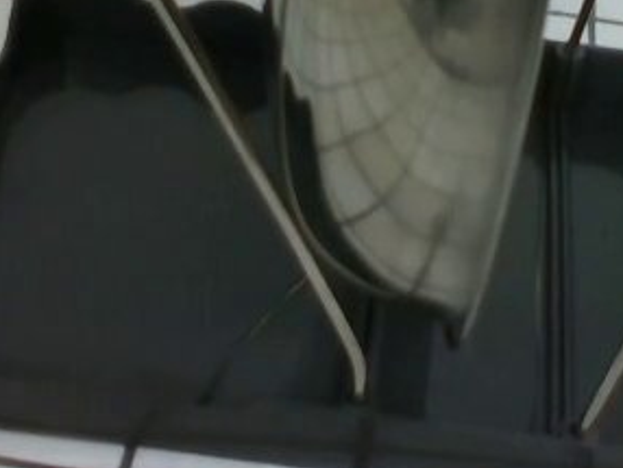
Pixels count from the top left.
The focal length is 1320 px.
From the look of it, pixel (397, 412) is 301 millimetres from the camera.
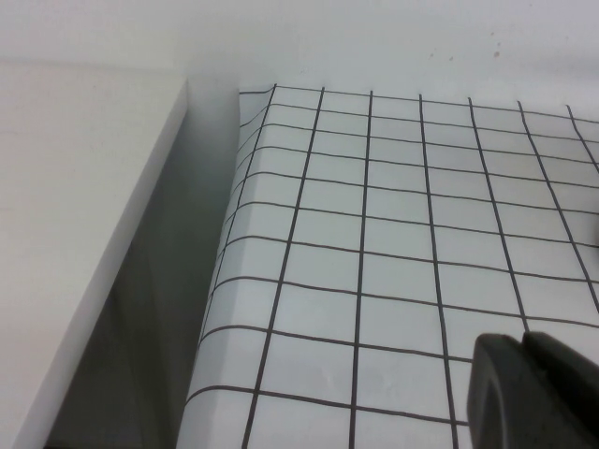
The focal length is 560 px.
From the look of it, the pale ledge @ (76, 215) is 384 millimetres from the camera.
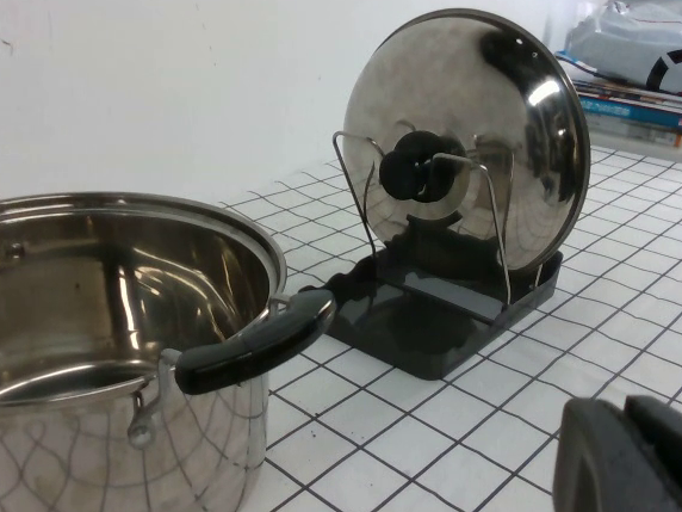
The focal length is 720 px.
From the look of it, the pot lid @ (467, 139) is 522 millimetres from the camera.
